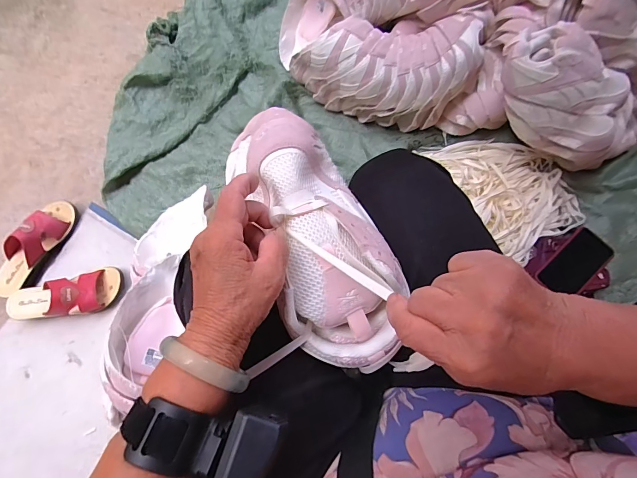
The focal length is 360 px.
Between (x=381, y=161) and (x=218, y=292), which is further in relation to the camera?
(x=381, y=161)

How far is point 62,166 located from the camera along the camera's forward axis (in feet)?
2.795

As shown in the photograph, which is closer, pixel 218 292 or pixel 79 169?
pixel 218 292

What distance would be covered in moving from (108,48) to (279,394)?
99.7cm

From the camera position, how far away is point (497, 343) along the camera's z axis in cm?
18.6

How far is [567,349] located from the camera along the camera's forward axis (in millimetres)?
197

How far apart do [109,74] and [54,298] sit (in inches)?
22.12

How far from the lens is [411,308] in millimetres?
224

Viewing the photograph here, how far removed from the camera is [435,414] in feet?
0.937

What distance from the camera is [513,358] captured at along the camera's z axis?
0.189 metres

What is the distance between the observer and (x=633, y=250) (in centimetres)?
77.1

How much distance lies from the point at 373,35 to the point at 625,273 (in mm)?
719

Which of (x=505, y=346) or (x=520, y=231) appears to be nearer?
(x=505, y=346)

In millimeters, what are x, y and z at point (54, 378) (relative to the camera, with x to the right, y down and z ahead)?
(-549, 290, 750)

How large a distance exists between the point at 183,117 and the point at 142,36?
273mm

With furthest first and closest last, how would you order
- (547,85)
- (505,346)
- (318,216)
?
(547,85) → (318,216) → (505,346)

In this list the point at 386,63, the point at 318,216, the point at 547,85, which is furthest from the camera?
the point at 386,63

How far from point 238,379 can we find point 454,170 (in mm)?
646

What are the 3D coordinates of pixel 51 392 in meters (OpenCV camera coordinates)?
(-0.554, 0.319, 0.747)

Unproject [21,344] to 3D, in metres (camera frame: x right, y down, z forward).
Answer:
(-0.621, 0.220, 0.753)

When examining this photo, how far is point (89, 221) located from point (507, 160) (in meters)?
0.932

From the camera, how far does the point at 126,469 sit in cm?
20.8

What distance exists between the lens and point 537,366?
0.633 feet
